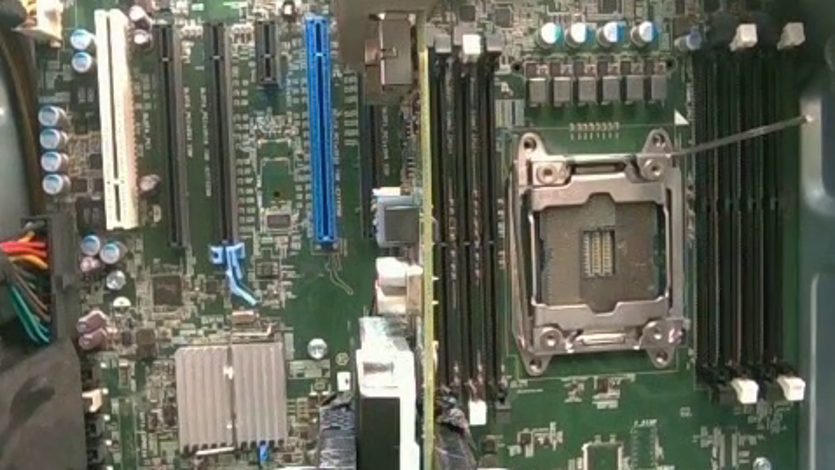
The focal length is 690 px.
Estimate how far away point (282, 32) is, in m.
0.283
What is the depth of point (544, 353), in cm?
29.2
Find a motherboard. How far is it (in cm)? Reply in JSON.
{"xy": [231, 173], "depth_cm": 28.1}
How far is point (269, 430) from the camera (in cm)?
28.8
